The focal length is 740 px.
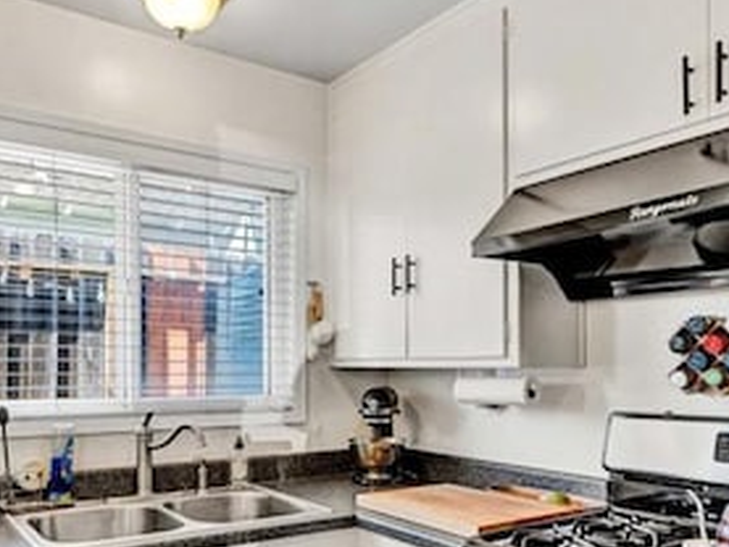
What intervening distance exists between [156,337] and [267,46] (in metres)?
1.12

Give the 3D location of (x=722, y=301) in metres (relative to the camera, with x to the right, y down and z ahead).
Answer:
(0.93, 0.08, 1.97)

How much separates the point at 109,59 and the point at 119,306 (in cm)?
84

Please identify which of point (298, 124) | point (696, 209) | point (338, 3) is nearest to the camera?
point (696, 209)

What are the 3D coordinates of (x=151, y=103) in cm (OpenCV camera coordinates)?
(-76, -59, 262)

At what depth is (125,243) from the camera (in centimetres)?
256

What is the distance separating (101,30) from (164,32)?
22cm

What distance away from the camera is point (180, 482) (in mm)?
2503

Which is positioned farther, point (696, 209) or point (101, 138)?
point (101, 138)

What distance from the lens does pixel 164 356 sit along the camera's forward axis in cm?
261

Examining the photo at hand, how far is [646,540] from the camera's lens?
1.74 metres

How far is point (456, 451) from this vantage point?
8.85ft

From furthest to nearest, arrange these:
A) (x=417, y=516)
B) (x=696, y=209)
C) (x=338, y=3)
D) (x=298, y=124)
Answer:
1. (x=298, y=124)
2. (x=338, y=3)
3. (x=417, y=516)
4. (x=696, y=209)

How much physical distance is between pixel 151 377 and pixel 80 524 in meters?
0.57

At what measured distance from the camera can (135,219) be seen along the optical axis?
2582 mm

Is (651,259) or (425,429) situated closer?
(651,259)

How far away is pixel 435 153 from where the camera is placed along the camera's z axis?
2475 mm

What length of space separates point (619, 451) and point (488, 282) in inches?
23.9

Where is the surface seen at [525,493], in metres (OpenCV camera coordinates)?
(0.52, 0.72, 2.37)

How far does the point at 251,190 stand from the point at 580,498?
1.63 meters

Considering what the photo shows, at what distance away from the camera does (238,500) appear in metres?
2.44

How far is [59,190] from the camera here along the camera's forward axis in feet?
8.01

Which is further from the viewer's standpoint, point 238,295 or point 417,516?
point 238,295
